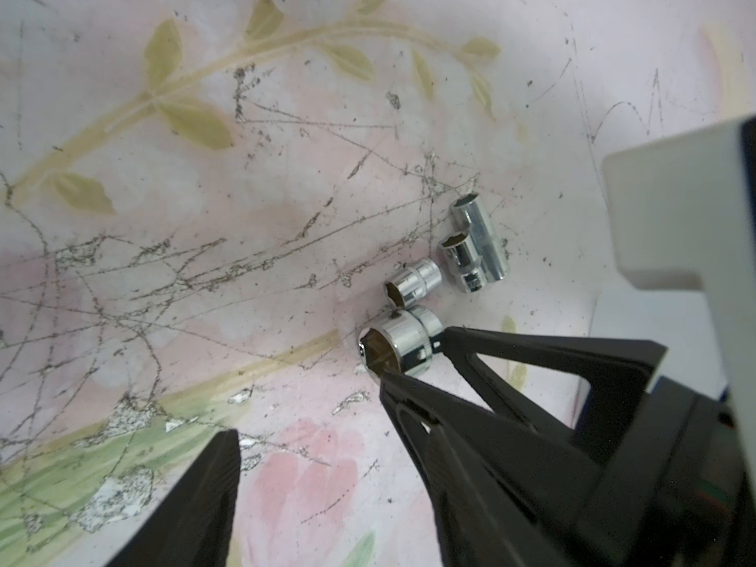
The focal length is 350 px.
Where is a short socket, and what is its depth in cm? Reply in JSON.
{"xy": [407, 288], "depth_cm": 17.1}
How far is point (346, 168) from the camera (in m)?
0.17
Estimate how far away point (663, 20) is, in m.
0.28
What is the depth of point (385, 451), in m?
0.19
